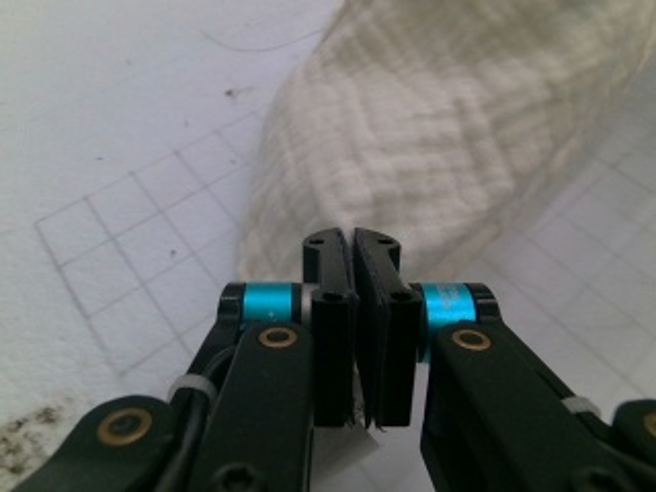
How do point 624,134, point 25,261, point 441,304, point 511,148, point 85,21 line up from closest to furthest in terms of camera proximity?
1. point 441,304
2. point 25,261
3. point 511,148
4. point 624,134
5. point 85,21

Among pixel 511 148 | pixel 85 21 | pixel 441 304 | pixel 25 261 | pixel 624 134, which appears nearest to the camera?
pixel 441 304

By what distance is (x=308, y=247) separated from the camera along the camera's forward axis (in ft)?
0.339

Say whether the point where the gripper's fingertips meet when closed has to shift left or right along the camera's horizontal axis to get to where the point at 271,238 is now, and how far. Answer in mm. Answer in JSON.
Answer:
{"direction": "left", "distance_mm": 23}

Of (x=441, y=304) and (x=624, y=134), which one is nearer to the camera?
(x=441, y=304)

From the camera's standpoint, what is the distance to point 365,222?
5.53 inches

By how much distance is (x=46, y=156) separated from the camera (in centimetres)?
17.4

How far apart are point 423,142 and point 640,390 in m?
0.105

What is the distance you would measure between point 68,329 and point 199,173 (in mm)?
75

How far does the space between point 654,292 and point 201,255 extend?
0.159 meters

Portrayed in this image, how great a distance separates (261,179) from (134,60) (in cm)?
10.7

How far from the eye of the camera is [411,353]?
0.080 meters

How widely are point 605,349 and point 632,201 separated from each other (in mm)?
71

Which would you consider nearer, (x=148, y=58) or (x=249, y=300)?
(x=249, y=300)

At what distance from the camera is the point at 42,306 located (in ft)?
0.451

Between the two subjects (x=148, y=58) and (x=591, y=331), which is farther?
(x=148, y=58)

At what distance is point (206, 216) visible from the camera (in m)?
0.163

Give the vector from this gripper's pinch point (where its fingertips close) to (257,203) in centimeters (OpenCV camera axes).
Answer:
(-3.0, -2.2, 5.1)

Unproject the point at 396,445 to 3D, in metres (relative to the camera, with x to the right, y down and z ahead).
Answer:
(0.019, 0.055, 0.123)

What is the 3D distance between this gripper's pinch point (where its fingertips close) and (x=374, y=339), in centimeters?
3.3

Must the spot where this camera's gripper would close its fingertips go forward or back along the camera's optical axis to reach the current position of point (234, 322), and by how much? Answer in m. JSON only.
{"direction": "back", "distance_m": 0.031}

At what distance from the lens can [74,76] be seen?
204 mm

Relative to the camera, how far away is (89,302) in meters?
0.140

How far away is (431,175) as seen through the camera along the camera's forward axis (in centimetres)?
16.2

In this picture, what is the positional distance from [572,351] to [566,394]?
0.091 meters

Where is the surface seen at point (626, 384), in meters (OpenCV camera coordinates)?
(0.090, 0.042, 0.140)

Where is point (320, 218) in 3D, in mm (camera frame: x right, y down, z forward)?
(-2, -9, 140)
